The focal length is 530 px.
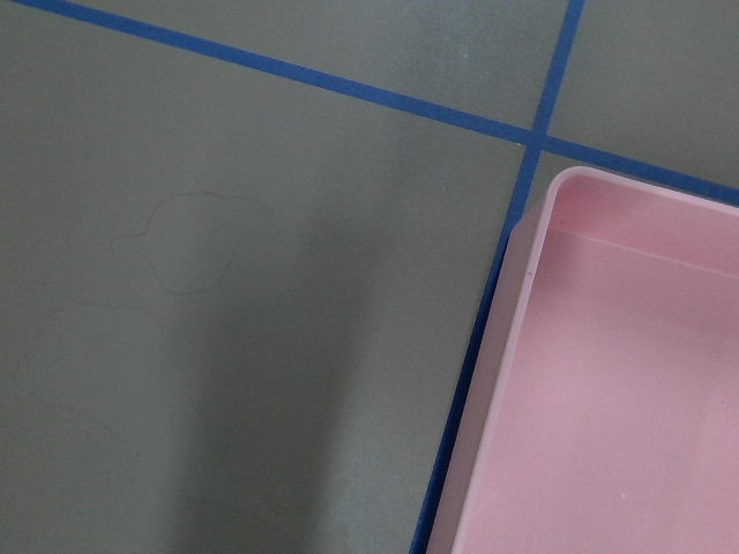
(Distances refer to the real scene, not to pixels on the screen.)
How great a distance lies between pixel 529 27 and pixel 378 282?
0.193m

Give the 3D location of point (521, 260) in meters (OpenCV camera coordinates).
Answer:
(0.075, -0.008, 0.267)

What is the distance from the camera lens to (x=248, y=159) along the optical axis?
1.143ft

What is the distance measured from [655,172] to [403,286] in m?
0.177

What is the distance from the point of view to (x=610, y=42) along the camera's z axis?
34.6 cm

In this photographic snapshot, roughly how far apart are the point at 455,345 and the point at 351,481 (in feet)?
0.357

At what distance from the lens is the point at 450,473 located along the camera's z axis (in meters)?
0.313

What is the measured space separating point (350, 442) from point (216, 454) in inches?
3.40

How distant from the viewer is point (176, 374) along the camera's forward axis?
13.57 inches

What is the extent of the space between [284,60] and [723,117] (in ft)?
0.939

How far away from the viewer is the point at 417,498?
338mm

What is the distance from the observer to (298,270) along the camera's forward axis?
345mm

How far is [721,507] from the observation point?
0.332 metres

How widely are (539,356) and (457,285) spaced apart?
68mm

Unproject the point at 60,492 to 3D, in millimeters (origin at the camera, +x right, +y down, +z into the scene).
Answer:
(-201, 140, 344)

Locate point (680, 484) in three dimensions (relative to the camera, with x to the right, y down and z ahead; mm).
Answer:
(194, 131, 333)

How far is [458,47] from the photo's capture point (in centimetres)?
34.8

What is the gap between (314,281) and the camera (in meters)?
0.345
